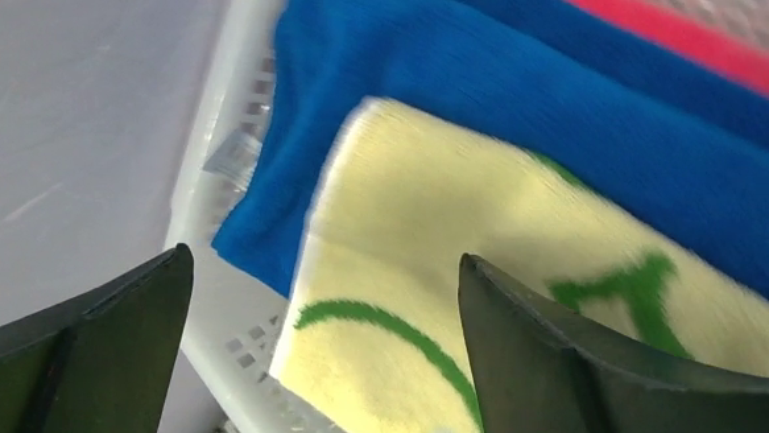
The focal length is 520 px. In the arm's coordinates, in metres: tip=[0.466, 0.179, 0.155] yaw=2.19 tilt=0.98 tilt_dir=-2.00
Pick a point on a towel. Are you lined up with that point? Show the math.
Towel: at (418, 190)
Going straight down, the gripper lands at: (361, 254)
Gap right in the image ~ 0.020 m
Gap up in the image ~ 0.021 m
Image right, in the arm's axes = (cos(yaw), sin(yaw)) = (cos(2.19), sin(2.19)) = (-0.580, 0.814)
Image up, in the arm's axes = (-sin(yaw), cos(yaw)) = (-0.814, -0.580)
Move = gap right * image right + gap up * image up = 0.020 * (-0.580, 0.814) + 0.021 * (-0.814, -0.580) = (-0.029, 0.004) m
Target = tip + move = (0.466, 0.179) + (-0.029, 0.004) = (0.437, 0.183) m
Distance to move = sqrt((-0.029)**2 + 0.004**2) = 0.029 m
Lined up (within 0.02 m)? 0.029 >= 0.02, so no
